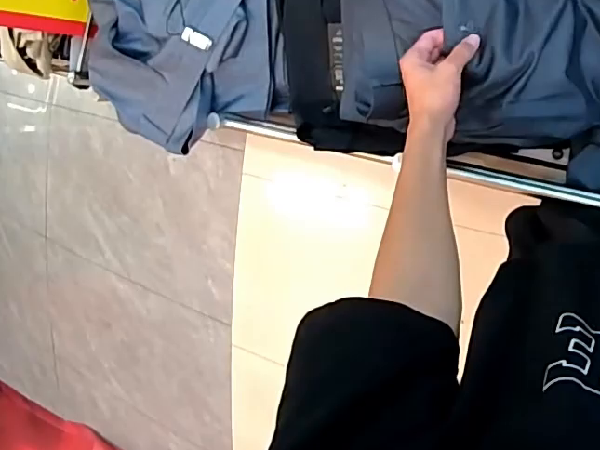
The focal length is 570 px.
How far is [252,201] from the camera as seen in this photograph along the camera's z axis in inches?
70.53

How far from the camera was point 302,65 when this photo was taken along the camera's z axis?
2.387 ft

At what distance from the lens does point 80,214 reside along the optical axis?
7.222 ft

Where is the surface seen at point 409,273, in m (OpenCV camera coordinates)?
(0.088, 0.040, 0.459)

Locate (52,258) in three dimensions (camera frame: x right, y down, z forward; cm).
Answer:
(-111.9, 16.0, 237.8)

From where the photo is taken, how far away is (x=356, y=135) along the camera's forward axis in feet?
2.32

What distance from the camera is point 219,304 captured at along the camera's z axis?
1923mm

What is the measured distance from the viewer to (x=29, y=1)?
2.668ft

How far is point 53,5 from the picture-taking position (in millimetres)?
854

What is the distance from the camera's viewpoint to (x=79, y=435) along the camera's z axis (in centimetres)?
242.3

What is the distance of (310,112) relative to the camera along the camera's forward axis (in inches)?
28.83
